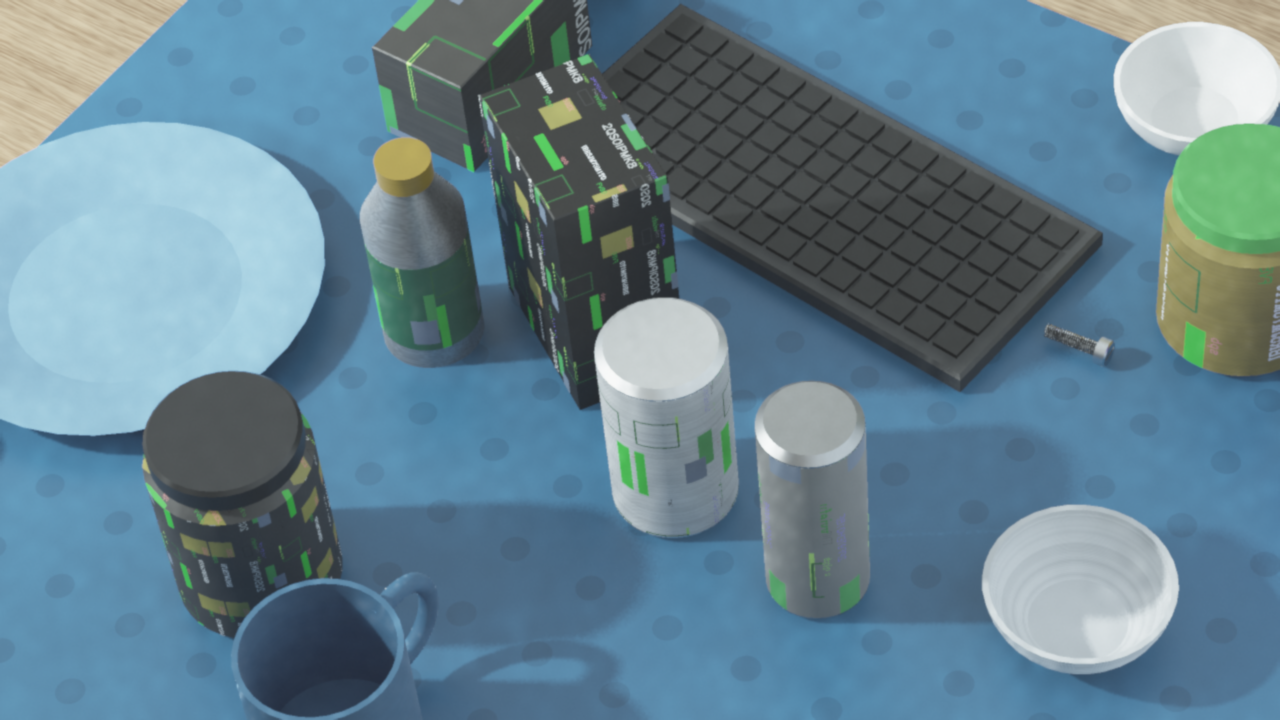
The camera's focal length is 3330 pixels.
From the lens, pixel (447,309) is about 1.77 m away.
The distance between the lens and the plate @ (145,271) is 1.86 m.
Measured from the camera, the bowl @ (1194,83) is 1.89 m away.
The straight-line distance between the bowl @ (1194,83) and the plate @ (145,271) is 0.60 m.
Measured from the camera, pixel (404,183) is 1.71 m away.
